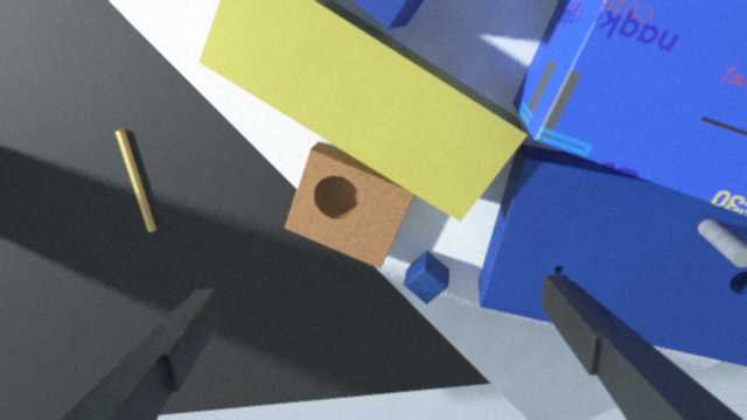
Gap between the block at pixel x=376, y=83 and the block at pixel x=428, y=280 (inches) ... 1.7 inches
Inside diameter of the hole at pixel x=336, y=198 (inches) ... 1.1 inches
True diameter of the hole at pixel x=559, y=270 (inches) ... 0.2 inches
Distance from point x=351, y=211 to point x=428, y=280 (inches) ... 2.5 inches
